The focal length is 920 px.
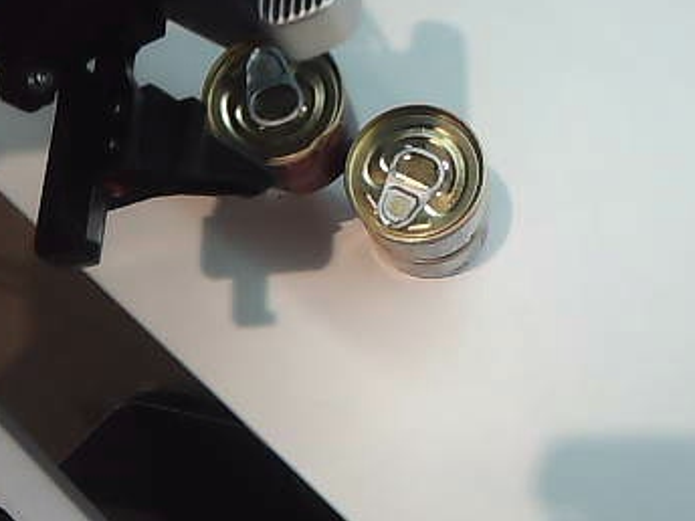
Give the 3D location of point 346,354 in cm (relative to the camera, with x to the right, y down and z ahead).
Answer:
(0.0, 4.2, 41.0)

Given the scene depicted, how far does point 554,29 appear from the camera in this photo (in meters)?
0.43

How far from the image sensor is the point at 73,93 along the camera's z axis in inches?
11.09

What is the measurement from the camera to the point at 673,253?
39.8 centimetres

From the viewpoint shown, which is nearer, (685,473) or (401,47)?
(685,473)

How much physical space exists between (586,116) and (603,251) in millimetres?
64

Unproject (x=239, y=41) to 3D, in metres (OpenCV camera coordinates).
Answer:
(-0.040, -0.081, 0.346)

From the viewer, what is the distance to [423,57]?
1.428 feet

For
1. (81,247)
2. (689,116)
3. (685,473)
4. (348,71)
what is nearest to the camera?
(81,247)

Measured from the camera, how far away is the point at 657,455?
14.99 inches

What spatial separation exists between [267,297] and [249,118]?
10.4 cm

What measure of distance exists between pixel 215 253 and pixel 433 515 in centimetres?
15.5

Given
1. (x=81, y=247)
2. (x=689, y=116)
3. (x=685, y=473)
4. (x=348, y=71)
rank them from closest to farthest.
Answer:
(x=81, y=247) → (x=685, y=473) → (x=689, y=116) → (x=348, y=71)

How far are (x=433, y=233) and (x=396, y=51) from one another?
0.13 m

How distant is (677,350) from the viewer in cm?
38.9

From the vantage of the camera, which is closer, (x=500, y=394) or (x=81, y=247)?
(x=81, y=247)

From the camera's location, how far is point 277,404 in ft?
1.34

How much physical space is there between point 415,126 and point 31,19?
14.3 centimetres

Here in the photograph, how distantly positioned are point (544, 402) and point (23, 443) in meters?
0.24

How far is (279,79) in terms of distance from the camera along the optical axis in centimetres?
34.5

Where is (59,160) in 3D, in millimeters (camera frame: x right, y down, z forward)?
(-84, -29, 276)

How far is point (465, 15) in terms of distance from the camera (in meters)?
0.44

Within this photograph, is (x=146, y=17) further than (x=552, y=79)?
No
